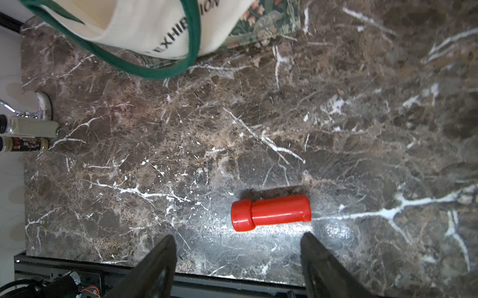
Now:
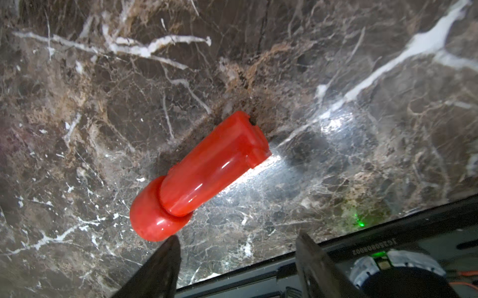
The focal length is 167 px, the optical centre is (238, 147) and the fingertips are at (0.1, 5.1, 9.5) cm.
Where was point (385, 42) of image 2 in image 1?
[372, 204]
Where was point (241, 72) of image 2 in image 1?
[311, 180]
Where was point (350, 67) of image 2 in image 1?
[356, 205]
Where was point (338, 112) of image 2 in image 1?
[345, 220]
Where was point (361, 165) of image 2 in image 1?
[348, 251]
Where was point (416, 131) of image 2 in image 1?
[376, 248]
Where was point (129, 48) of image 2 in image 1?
[269, 143]
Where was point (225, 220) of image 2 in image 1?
[262, 242]
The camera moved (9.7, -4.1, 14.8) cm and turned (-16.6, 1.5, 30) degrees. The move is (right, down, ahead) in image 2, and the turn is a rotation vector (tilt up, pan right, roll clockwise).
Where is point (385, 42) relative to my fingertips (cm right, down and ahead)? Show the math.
Same point in image 1: (372, 204)
Lens distortion: small, but non-square pixels can throw off triangulation
Depth ≈ 9.7 cm
Right of the camera ≈ 8.5 cm
Down from the camera ≈ -5.7 cm
Offset = (right, down, depth) - fingertips = (8.5, -5.7, 9.7) - (0.1, 5.1, 9.5) = (8.4, -10.8, 0.2) cm
Would closing now pinch that exact spot? no
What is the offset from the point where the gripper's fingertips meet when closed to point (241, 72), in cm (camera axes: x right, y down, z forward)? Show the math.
Same point in image 1: (311, 180)
Lens distortion: small
Without the rotation = (311, 180) rotated by (16.6, -1.5, -30) degrees = (301, 93)
Disparity in x = 301 - 241 = 60 px
Pixels from centre = 301 - 238 = 63 px
Depth = (focal length × move right - pixels from centre × move ahead) / disparity = (167 × 9.7 - 63 × 14.8) / 60 = (1619.9 - 932.4) / 60 = 687.5 / 60 = 11.5 cm
Right of the camera ≈ 0.2 cm
Down from the camera ≈ -4.9 cm
Offset = (right, down, depth) - fingertips = (0.2, -4.9, 11.5) - (0.1, 5.1, 9.5) = (0.1, -10.0, 2.0) cm
Would closing now pinch that exact spot? no
